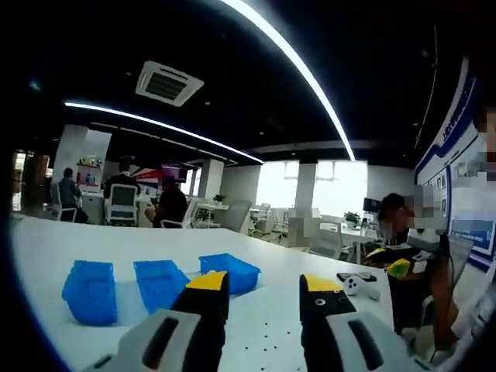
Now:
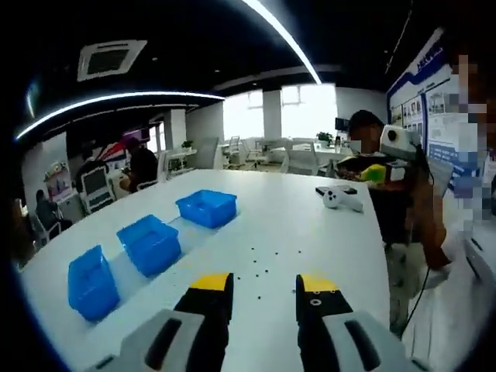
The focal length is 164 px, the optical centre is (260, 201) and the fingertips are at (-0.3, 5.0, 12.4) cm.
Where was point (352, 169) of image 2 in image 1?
[378, 265]
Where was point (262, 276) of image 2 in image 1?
[270, 351]
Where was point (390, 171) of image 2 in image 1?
[413, 265]
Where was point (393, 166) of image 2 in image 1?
[417, 259]
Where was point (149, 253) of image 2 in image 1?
[162, 297]
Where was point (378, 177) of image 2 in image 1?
[401, 272]
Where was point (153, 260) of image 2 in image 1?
[162, 304]
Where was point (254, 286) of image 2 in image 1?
[261, 358]
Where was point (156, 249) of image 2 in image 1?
[168, 295]
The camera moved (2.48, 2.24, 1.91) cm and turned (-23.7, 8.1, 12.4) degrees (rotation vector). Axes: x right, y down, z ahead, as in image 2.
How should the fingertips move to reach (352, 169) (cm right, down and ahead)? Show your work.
Same point in image 1: (378, 265)
Lens distortion: too large to triangulate
Depth ≈ 25.6 cm
Right of the camera ≈ 16.3 cm
Down from the camera ≈ -5.8 cm
Offset = (right, down, depth) - fingertips = (16.3, -5.8, 25.6) - (-0.3, 5.0, 12.4) = (16.6, -10.8, 13.2) cm
Would closing now pinch that exact spot? no
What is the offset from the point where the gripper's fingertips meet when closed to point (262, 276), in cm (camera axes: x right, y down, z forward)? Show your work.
Same point in image 1: (270, 351)
Lens distortion: too large to triangulate
Depth ≈ 26.3 cm
Right of the camera ≈ 0.3 cm
Down from the camera ≈ 12.9 cm
Offset = (right, down, depth) - fingertips = (0.3, 12.9, 26.3) - (-0.3, 5.0, 12.4) = (0.6, 7.9, 13.9) cm
Would closing now pinch that exact spot? no
